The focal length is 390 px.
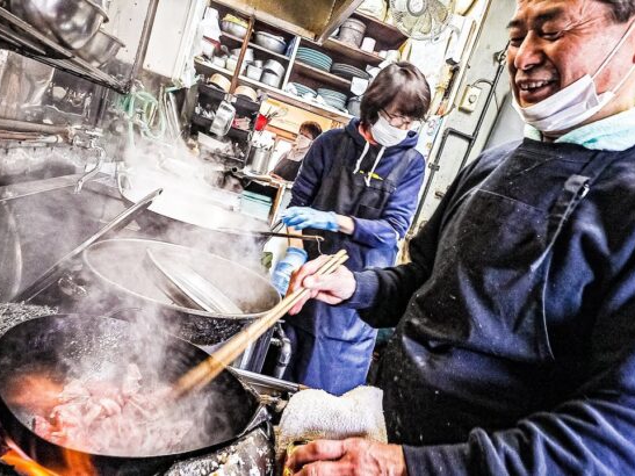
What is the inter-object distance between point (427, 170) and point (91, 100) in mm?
6060

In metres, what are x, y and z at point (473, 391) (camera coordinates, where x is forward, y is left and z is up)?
(1.16, -0.45, -0.45)

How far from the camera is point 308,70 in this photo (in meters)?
6.65

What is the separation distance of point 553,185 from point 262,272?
162 centimetres

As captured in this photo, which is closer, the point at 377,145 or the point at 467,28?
the point at 377,145

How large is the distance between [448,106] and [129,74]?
5.52 meters

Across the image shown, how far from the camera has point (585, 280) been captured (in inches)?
42.1

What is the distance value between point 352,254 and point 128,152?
2268 mm

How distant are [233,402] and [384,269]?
0.96 metres

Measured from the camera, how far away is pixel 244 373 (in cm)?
157

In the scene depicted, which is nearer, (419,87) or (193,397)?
(193,397)

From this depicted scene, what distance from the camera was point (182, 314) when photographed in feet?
4.20

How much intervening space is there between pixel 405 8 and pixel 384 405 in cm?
539

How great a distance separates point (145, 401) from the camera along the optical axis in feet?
3.84

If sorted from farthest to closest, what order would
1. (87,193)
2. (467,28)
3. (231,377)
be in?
(467,28) > (87,193) > (231,377)

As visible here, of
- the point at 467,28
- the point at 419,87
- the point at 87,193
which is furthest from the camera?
the point at 467,28

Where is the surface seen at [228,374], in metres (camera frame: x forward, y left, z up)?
(1.16, 0.27, -0.41)

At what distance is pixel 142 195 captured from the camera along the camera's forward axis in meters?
2.83

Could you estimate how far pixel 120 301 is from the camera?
53.0 inches

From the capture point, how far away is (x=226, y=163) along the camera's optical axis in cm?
580

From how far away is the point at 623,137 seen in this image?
1.15 m

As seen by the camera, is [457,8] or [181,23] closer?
[181,23]

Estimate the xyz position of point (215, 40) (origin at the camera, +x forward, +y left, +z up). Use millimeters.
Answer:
(5838, 1565, 3013)
